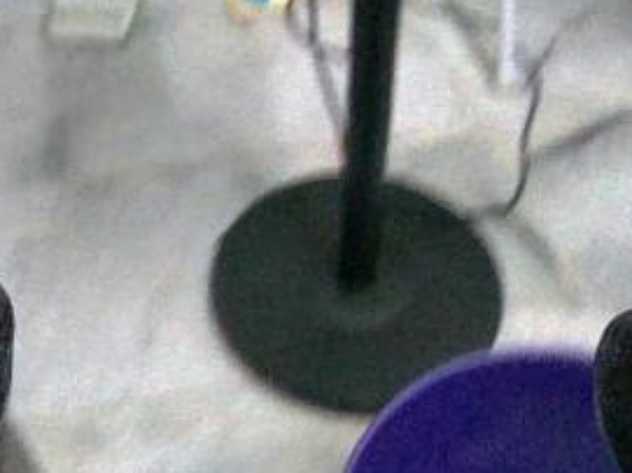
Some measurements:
Input: Give me the depth of the spot at pixel (488, 290). A rough figure will do. Say it as you would aloud.
Output: ninety-four centimetres
Input: the spot at pixel (530, 68) further than 220 centimetres from cam
Return a boolean.
Output: false
Input: Please tell me the depth of the spot at pixel (115, 208) as seen from the camera. A rough figure will do. Say it as you would aloud.
Output: one hundred centimetres
Input: What's the z-distance of the spot at pixel (183, 168) from the camera? A rough figure will do. Say it as you would aloud.
Output: one hundred four centimetres
